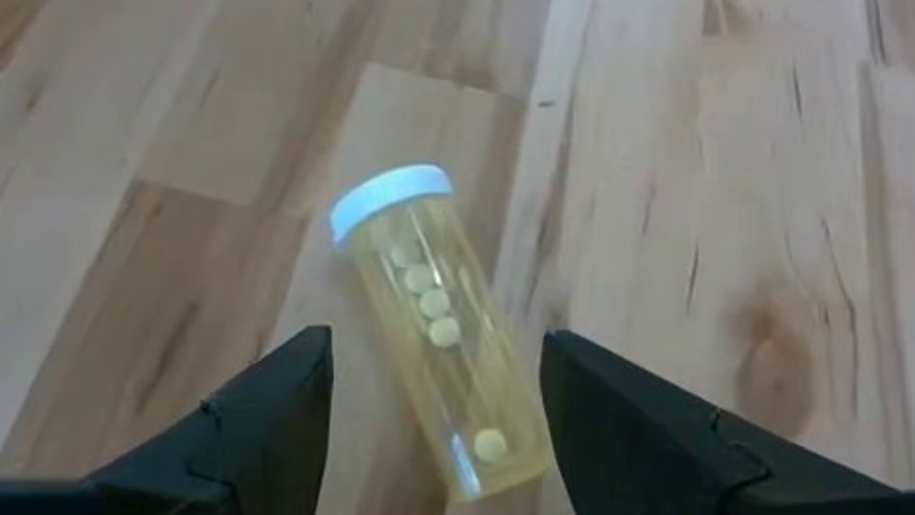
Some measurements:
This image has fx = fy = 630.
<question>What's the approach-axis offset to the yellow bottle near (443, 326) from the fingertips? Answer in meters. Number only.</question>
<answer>0.025</answer>
